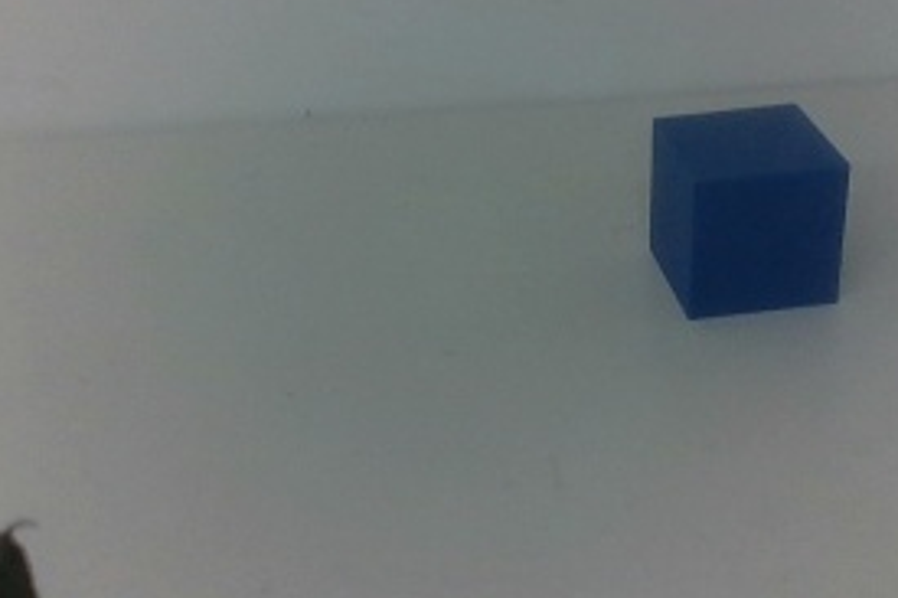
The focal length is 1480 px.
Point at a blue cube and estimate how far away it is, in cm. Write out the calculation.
Position in the image: (752, 178)
Opposite edges: (739, 113), (760, 308)
Size in the image = sqrt((760 - 739)^2 + (308 - 113)^2) = 196 px
Real size ≈ 6.4 cm
Depth = focal length * real size / size in the image = 1480 * 6.4 / 196 = 48.3 cm
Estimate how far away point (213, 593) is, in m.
0.372
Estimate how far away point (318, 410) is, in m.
0.439
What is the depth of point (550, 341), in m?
0.468
